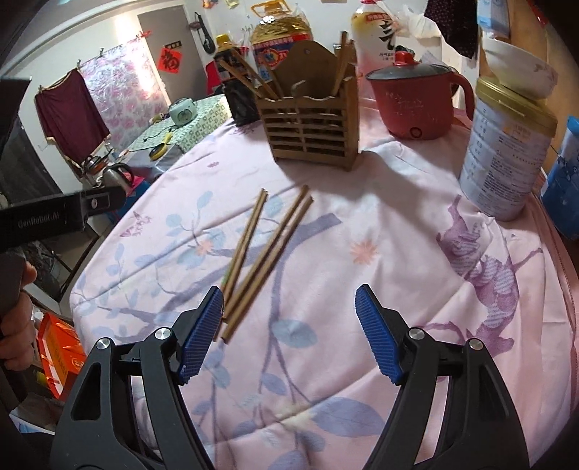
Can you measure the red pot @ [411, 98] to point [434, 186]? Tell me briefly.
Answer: Around 15.0 centimetres.
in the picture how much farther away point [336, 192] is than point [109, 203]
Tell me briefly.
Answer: Point [336, 192] is 18.2 centimetres farther back.
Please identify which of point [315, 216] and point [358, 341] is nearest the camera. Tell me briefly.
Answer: point [358, 341]
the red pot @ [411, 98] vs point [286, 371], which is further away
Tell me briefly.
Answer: Probably the red pot @ [411, 98].
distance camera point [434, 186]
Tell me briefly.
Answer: Close to 26.9 centimetres.
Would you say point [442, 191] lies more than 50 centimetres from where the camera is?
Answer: No.
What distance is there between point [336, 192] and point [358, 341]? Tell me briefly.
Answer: roughly 19.7 centimetres
